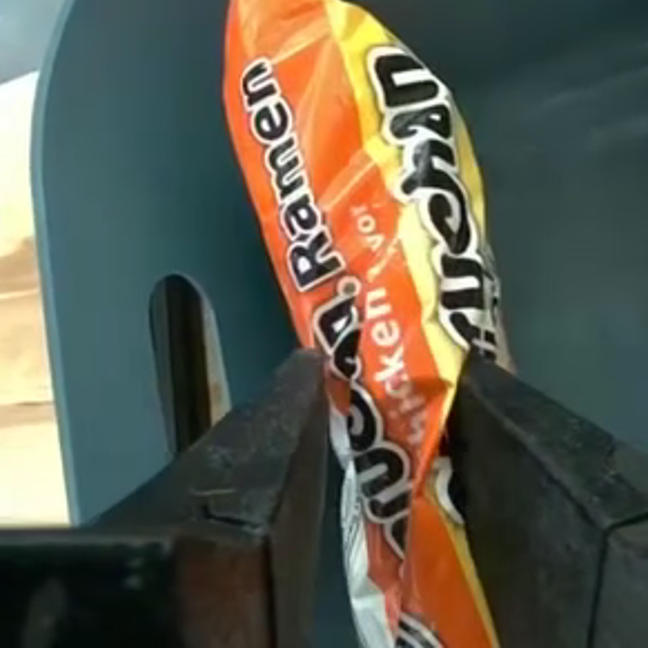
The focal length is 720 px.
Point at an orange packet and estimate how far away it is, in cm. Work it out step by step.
Position in the image: (368, 248)
Endpoints: (291, 309), (487, 258)
Size in pixels = sqrt((487 - 291)^2 + (309 - 258)^2) = 203 px
Physical size ≈ 3.0 cm
Distance = focal length * physical size / size in pixels = 720 * 3.0 / 203 = 10.6 cm
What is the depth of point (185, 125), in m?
0.152
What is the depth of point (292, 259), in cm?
10.9
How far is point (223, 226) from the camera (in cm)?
16.1
